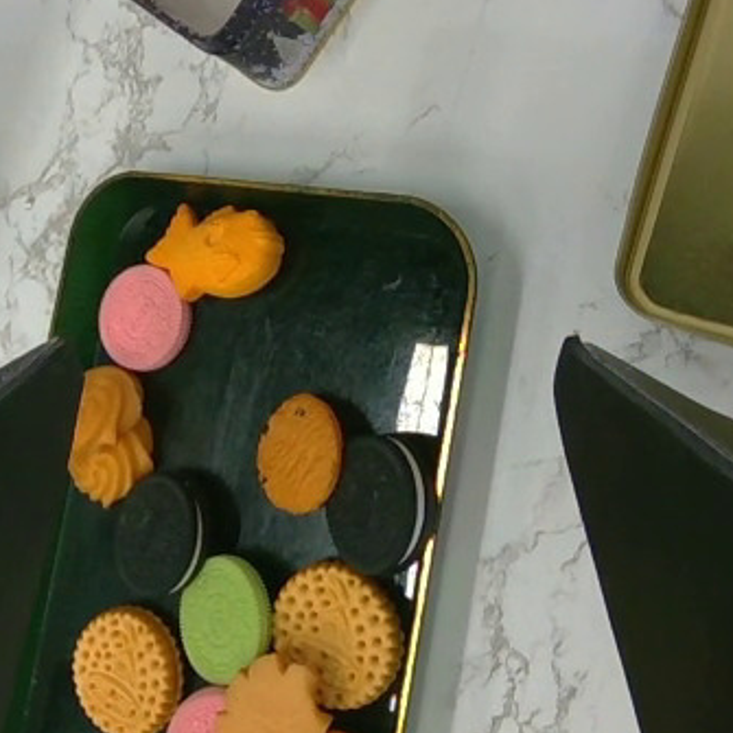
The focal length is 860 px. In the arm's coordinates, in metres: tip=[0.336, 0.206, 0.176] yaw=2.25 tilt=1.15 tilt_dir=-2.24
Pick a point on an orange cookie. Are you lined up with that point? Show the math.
Orange cookie: at (300, 443)
Going straight down, the gripper lands at: (535, 405)
Offset right in the image: about -0.080 m
Offset up in the image: about -0.011 m
Image right, in the arm's axes = (cos(yaw), sin(yaw)) = (cos(2.25), sin(2.25)) = (-0.628, 0.778)
Image up, in the arm's axes = (-sin(yaw), cos(yaw)) = (-0.778, -0.628)
Move = offset right * image right + offset up * image up = -0.080 * (-0.628, 0.778) + (-0.011) * (-0.778, -0.628) = (0.059, -0.055) m
Target = tip + move = (0.336, 0.206) + (0.059, -0.055) = (0.395, 0.151) m
Length of the move = sqrt(0.059^2 + (-0.055)^2) = 0.081 m
Lined up (within 0.02 m)? 0.081 >= 0.02, so no
